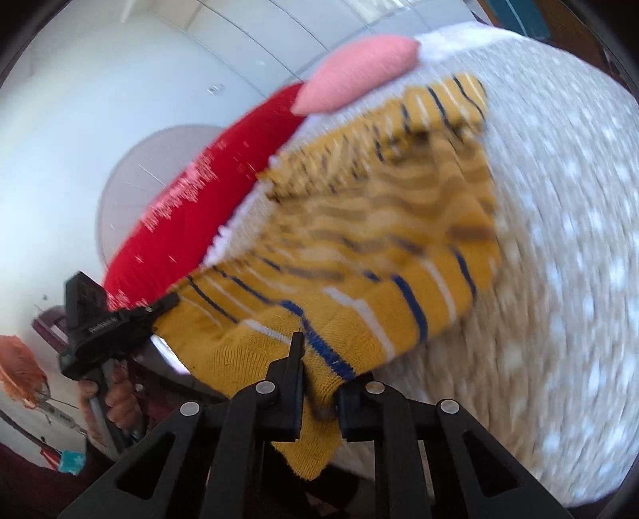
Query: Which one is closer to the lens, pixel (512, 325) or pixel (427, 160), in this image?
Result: pixel (512, 325)
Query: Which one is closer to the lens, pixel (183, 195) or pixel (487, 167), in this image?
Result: pixel (487, 167)
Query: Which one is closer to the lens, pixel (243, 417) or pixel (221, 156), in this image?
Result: pixel (243, 417)
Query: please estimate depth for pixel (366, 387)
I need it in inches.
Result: 3.2
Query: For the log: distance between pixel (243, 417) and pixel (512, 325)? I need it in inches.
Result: 5.7
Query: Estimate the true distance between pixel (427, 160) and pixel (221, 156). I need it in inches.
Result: 25.5
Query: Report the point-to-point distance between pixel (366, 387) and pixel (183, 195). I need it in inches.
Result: 27.5
